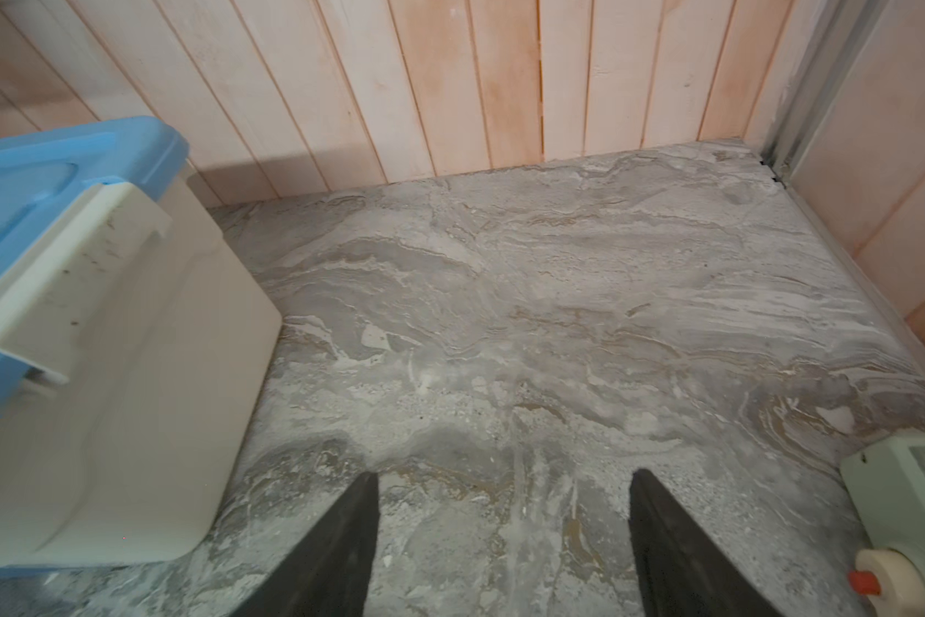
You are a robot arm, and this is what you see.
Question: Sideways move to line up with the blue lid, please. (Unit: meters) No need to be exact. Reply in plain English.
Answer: The lateral offset of the blue lid from the gripper fingertips is 0.21 meters to the left.

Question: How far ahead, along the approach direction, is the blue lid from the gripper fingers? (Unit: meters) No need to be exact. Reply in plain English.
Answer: The fingertips would come level with the blue lid after a forward move of 0.17 meters.

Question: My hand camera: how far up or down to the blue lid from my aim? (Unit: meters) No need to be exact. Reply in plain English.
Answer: Looking through the wrist camera, the vertical separation between the gripper's forward line and the blue lid is 0.05 meters up.

